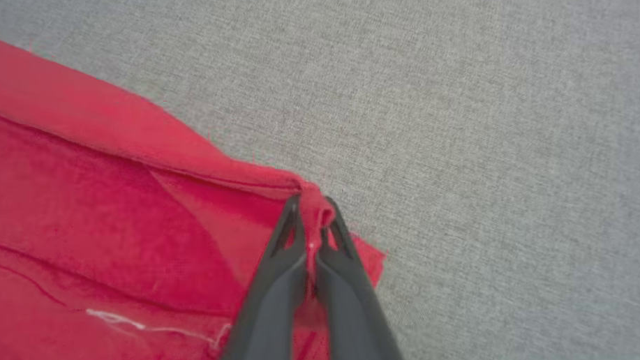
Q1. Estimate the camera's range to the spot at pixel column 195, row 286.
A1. Roughly 5.7 in from the viewpoint.

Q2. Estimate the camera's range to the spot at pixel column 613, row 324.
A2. Roughly 5.9 in from the viewpoint.

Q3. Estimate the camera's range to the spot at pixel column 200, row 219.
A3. Roughly 6.0 in from the viewpoint.

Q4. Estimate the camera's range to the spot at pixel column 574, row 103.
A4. Roughly 7.0 in from the viewpoint.

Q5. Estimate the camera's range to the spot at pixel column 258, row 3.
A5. Roughly 7.4 in from the viewpoint.

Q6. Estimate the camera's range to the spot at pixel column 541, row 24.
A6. Roughly 7.6 in from the viewpoint.

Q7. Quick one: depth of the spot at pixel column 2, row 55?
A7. Its depth is about 6.7 in.

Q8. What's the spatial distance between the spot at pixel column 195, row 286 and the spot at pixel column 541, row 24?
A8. Estimated: 8.9 in.

